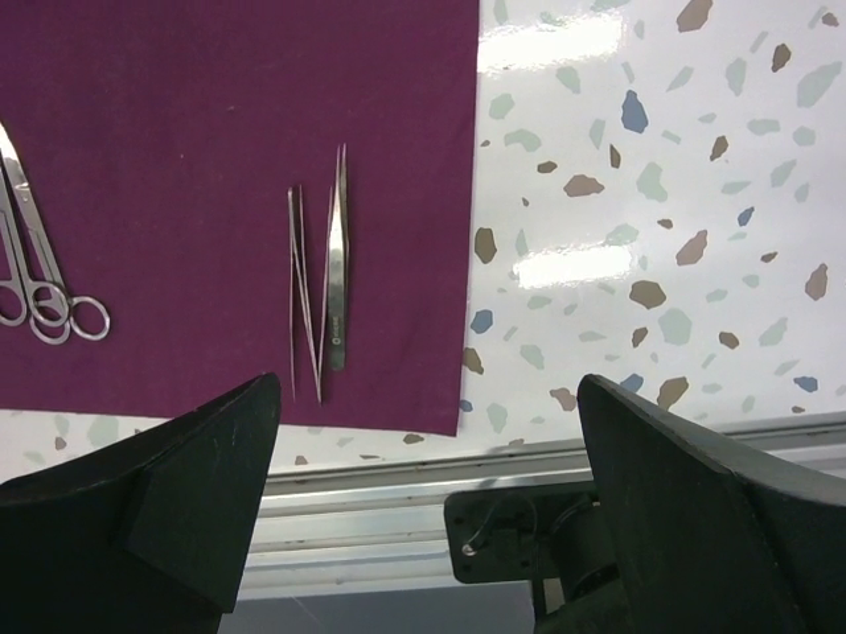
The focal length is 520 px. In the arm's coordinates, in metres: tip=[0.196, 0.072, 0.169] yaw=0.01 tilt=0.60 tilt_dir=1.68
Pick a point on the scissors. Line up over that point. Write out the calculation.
Scissors: pixel (50, 311)
Going straight down, the gripper lands at: (450, 280)
Error right in the picture ≈ -0.249 m
Error up in the picture ≈ -0.022 m
Picture right, in the arm's axes = (cos(yaw), sin(yaw)) = (cos(0.01), sin(0.01)) = (1.000, 0.010)
Picture up, in the arm's axes = (-sin(yaw), cos(yaw)) = (-0.010, 1.000)
Move = error right · picture right + error up · picture up = -0.249 · (1.000, 0.010) + (-0.022) · (-0.010, 1.000) = (-0.249, -0.024) m
New position = tip + move = (0.196, 0.072) + (-0.249, -0.024) = (-0.053, 0.048) m
Distance to move = √((-0.249)² + (-0.024)²) = 0.250 m
Lined up before moving (within 0.02 m)? 0.250 ≥ 0.02, so no
